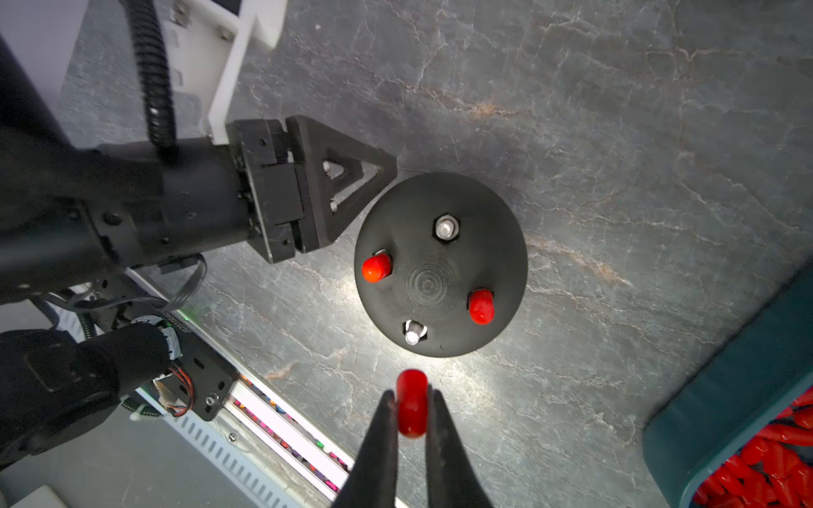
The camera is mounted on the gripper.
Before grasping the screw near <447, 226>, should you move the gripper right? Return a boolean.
True
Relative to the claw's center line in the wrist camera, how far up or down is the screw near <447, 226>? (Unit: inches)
Up by 1.2 inches
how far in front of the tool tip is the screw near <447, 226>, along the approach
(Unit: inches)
2.9 inches
